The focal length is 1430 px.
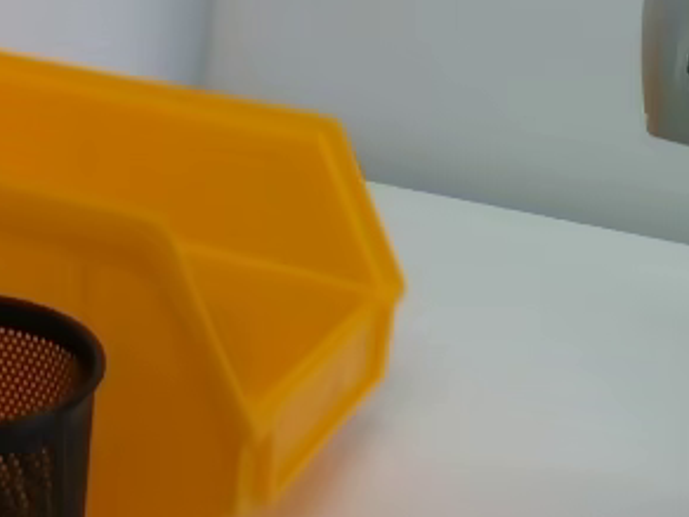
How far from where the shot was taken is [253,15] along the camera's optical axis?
90.3 cm

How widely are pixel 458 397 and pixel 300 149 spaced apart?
13.3 centimetres

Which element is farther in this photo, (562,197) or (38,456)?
(562,197)

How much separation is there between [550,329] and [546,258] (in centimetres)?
9.8

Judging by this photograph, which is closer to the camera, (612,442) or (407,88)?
(612,442)

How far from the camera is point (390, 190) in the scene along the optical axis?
0.85 metres

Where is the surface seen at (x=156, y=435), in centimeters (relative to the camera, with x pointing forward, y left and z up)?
(44.6, 5.6, -5.3)

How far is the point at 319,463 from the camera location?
53.8cm

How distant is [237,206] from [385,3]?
0.35m

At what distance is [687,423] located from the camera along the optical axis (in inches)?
23.49

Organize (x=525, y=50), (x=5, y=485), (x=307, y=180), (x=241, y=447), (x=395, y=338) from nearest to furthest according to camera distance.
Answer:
1. (x=5, y=485)
2. (x=241, y=447)
3. (x=307, y=180)
4. (x=395, y=338)
5. (x=525, y=50)

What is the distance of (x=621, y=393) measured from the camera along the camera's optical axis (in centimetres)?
61.9

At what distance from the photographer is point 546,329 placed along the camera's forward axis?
679mm

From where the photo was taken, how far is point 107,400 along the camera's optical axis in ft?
1.47

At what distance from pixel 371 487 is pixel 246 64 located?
445 mm

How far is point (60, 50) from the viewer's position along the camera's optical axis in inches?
29.75

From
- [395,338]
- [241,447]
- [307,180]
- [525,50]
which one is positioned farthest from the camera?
[525,50]

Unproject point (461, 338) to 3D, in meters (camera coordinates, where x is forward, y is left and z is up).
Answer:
(0.658, -0.053, -0.037)

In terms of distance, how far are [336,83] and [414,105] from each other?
0.170ft

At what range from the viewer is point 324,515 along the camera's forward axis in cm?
50.5

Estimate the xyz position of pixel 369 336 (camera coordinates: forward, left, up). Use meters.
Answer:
(0.533, -0.009, -0.029)

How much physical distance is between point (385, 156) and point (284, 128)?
0.37m

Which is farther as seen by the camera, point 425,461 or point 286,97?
point 286,97
